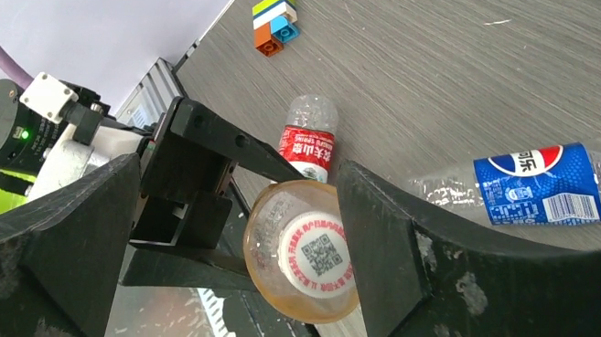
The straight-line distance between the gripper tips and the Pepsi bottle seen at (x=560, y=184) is 29.1 cm.
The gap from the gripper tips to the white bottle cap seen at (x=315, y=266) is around 4.6 cm.
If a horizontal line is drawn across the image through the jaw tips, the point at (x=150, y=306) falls below it.
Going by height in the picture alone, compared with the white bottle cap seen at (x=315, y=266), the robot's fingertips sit higher.
